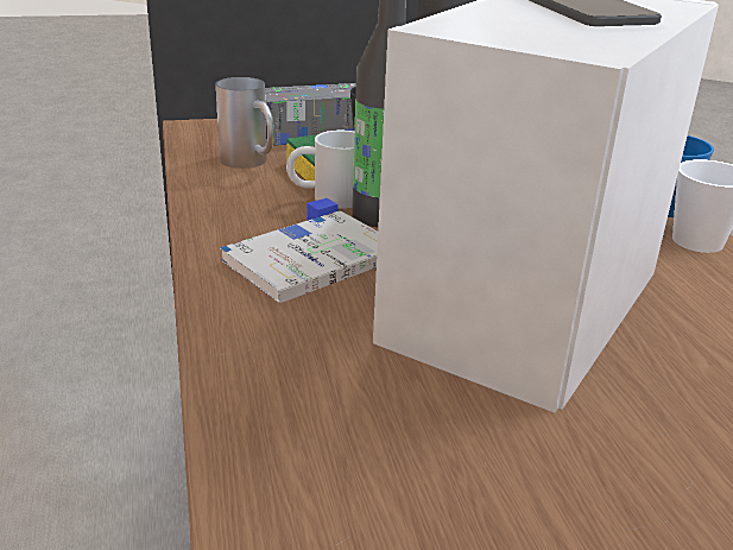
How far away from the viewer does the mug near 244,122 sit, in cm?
111cm.
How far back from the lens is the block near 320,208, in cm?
98cm.
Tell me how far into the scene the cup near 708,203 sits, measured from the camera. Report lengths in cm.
93cm.
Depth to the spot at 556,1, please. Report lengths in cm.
71cm.
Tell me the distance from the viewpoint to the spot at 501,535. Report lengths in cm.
57cm.
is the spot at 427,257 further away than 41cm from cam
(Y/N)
Y.
